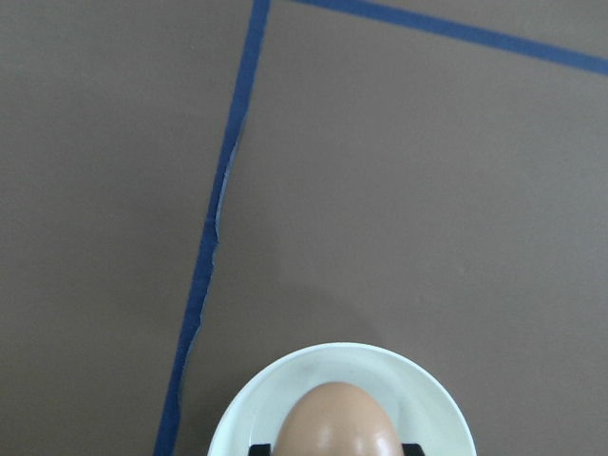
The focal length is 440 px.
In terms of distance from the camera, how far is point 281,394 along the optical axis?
234mm

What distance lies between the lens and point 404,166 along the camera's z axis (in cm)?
25.4

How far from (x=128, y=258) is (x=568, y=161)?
0.258 meters

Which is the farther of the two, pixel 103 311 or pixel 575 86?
pixel 575 86

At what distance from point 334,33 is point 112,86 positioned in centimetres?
12.9

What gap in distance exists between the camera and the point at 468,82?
260 mm

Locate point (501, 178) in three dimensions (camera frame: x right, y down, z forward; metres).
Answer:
(0.114, -0.031, 0.257)

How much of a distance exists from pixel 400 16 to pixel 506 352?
0.204m

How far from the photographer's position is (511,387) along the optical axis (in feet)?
0.813

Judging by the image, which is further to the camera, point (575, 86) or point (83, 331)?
point (575, 86)

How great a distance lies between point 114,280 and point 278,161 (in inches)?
4.34

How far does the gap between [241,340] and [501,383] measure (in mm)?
147

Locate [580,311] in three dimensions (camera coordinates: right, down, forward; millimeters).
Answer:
(159, 46, 254)

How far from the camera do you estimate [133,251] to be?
239 mm

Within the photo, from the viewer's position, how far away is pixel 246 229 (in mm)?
245

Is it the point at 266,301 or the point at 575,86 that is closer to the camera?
the point at 266,301

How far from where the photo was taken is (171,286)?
0.785ft

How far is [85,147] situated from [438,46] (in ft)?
0.687

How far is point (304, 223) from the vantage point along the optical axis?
0.247m

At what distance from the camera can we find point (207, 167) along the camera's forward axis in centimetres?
24.6

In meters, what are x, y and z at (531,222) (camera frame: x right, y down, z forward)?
(0.132, -0.005, 0.256)
